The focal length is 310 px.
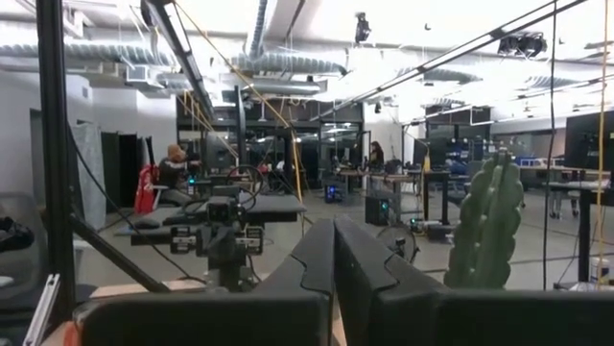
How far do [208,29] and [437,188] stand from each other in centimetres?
404.4

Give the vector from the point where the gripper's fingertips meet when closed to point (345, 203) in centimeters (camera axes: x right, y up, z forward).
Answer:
(77.6, -50.3, 577.8)

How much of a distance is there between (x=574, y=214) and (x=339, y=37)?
4.696m

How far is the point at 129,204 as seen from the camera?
5190 millimetres

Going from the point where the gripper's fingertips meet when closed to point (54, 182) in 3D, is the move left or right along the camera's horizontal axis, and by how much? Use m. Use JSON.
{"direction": "left", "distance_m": 0.548}

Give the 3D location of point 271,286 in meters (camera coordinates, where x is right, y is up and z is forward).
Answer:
(-0.006, -0.021, 0.059)

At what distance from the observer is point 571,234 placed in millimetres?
4098

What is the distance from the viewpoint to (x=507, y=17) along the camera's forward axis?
3846 millimetres

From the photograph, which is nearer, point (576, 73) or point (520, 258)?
point (520, 258)

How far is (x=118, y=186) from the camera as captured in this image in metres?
5.162

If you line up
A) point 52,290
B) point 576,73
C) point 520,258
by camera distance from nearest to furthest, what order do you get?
1. point 52,290
2. point 520,258
3. point 576,73

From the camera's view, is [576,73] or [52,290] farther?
[576,73]

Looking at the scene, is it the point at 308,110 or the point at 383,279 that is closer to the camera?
the point at 383,279

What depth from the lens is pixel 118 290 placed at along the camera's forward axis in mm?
805

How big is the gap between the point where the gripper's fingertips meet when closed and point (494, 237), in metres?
0.318

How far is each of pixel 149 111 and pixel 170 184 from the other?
189.3 cm

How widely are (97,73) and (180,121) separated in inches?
57.38

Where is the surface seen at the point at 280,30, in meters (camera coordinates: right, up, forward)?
(-0.331, 2.040, 4.359)

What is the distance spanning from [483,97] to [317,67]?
3012 millimetres

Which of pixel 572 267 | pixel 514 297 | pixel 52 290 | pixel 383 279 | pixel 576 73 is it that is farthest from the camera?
pixel 576 73

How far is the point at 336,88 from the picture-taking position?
5645 mm

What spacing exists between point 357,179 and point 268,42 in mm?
2904

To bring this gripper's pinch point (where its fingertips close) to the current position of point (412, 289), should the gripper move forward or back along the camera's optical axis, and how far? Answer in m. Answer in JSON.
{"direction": "back", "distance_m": 0.051}

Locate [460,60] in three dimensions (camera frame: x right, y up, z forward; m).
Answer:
(2.526, 1.858, 4.975)

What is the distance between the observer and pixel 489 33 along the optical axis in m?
3.709

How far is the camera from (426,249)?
4.029 meters

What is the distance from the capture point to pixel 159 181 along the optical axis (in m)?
4.309
